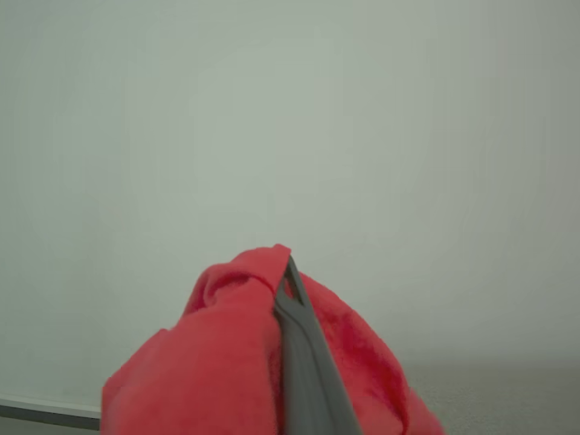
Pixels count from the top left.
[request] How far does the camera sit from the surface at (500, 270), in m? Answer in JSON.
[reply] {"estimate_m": 0.55}
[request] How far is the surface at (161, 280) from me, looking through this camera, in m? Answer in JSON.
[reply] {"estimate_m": 0.58}
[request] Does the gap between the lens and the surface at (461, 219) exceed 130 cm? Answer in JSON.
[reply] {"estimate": false}
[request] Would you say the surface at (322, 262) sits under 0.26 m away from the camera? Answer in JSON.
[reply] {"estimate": false}
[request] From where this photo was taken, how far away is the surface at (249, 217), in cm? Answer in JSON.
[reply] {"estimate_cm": 55}
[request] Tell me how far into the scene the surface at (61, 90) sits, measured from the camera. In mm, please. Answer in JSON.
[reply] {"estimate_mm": 525}
